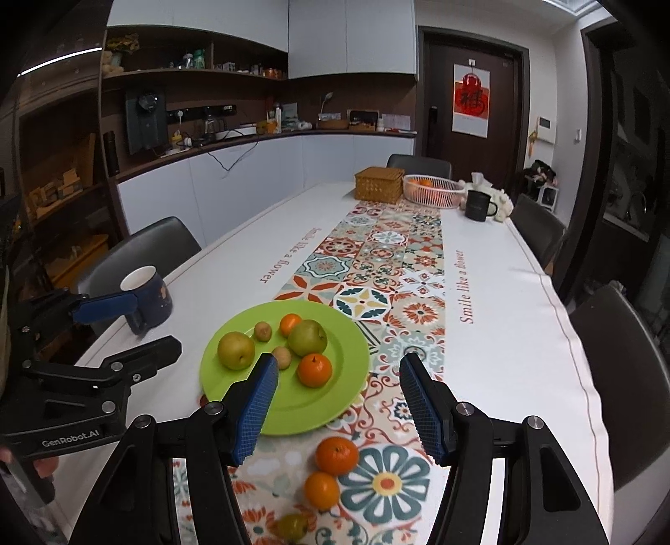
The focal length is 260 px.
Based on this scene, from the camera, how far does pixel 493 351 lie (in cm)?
33.3

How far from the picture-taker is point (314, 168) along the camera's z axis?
1.99 metres

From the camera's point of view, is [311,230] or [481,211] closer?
[311,230]

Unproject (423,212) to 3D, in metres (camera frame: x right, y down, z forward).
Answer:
(0.290, -0.261, 0.824)

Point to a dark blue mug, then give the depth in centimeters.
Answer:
(151, 298), 35.0 centimeters

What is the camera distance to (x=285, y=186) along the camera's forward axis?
1778 mm

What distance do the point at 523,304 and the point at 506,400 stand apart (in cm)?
24.5

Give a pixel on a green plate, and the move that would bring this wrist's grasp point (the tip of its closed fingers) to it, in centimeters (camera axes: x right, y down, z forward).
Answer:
[302,411], offset (-4.1, 9.7, 12.8)

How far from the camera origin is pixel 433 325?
0.38 meters

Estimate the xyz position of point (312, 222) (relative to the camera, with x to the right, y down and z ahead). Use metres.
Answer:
(-0.077, -0.193, 0.732)

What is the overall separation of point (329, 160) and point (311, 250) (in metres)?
1.63

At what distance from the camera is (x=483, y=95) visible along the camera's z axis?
1510mm

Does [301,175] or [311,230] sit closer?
[311,230]

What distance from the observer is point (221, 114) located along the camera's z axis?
1397 mm

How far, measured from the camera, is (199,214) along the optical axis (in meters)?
1.10

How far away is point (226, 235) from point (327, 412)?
0.60 meters

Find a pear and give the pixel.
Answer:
(293, 526)

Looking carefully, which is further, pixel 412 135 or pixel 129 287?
pixel 412 135

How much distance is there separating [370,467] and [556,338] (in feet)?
1.29

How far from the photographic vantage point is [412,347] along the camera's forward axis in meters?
0.35
